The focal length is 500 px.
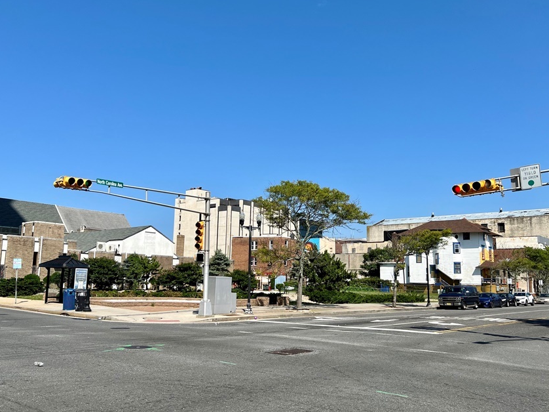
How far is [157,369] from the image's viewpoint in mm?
10397

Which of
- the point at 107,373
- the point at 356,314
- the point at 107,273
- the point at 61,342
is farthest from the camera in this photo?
the point at 107,273

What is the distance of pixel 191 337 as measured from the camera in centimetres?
1702

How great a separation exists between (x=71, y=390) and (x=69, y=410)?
4.54ft

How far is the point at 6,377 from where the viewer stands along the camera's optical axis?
9252 mm

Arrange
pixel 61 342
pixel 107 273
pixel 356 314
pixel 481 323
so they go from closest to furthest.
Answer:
pixel 61 342 → pixel 481 323 → pixel 356 314 → pixel 107 273

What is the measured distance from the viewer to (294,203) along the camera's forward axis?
3618cm

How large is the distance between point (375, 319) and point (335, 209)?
32.9 feet

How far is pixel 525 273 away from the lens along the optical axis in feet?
258

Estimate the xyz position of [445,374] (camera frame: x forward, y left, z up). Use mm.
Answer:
(10719, -3667, -3597)

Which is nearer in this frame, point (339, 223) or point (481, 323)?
point (481, 323)

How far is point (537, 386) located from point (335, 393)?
14.0ft

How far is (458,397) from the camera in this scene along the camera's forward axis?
8445 mm

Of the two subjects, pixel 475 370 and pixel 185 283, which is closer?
pixel 475 370

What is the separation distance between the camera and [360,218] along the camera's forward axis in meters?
36.4

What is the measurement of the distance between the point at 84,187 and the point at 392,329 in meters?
14.4

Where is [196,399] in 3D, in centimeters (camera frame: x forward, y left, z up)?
(785, 121, -301)

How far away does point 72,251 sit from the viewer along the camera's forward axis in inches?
2607

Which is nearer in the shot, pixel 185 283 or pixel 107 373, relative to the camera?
pixel 107 373

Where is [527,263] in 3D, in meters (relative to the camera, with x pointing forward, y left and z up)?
(65.07, -33.06, -7.49)

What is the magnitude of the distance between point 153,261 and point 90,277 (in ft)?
22.7

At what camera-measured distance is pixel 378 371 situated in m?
10.8

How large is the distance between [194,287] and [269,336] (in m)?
27.9
